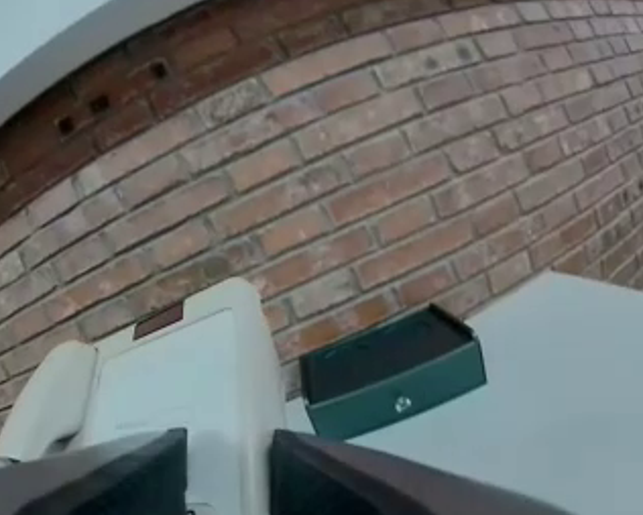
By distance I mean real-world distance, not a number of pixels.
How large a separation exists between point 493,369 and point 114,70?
0.776 m

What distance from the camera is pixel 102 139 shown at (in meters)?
0.427

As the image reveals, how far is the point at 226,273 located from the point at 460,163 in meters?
0.464

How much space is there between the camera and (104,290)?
44.7cm

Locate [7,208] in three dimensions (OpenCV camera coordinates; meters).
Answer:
(-0.583, -0.111, 0.388)

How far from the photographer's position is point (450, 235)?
0.573m

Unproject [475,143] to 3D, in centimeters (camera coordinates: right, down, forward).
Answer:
(29.4, -21.1, 57.1)

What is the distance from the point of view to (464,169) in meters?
0.570

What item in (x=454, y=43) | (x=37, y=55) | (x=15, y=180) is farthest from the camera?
(x=454, y=43)

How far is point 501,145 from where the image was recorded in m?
0.585

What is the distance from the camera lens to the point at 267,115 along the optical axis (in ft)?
1.597

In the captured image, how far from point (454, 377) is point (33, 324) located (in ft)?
2.395

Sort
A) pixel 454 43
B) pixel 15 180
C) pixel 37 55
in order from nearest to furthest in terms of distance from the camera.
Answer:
pixel 37 55
pixel 15 180
pixel 454 43

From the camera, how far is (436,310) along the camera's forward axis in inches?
19.74

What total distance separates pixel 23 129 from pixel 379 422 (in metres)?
0.785

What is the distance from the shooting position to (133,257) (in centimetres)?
45.5

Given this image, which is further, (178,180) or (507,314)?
(507,314)

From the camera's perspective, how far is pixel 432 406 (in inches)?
15.62

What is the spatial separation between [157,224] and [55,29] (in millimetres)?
344

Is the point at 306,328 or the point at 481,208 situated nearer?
the point at 306,328

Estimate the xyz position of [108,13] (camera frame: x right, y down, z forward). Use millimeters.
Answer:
(-270, -361, 307)

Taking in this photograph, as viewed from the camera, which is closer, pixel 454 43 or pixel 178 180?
pixel 178 180

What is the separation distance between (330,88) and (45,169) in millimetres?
530
